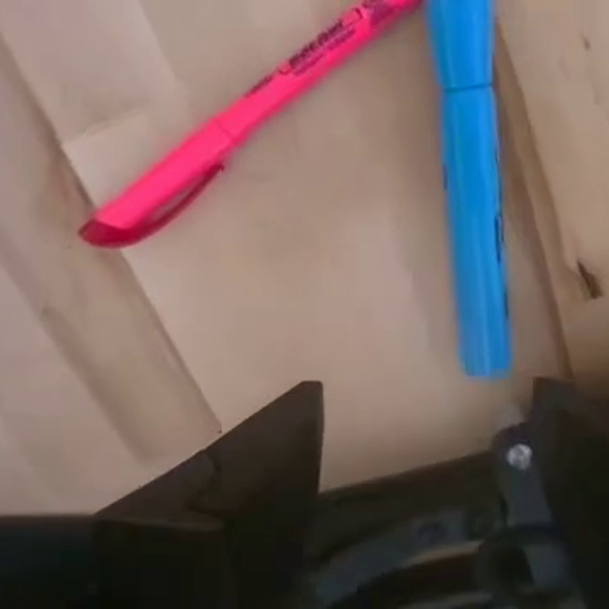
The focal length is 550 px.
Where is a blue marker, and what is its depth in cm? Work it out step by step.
Location: (476, 188)
Edge pixels: (448, 189), (500, 186)
Span in the image = sqrt((500 - 448)^2 + (189 - 186)^2) = 52 px
Physical span: about 1.5 cm
Depth = focal length * physical span / span in the image = 550 * 1.5 / 52 = 15.9 cm
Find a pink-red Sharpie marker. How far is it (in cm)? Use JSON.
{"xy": [164, 192], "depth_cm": 17.6}
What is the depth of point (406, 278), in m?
0.192
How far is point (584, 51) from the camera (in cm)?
15.9
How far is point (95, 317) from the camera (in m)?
0.206
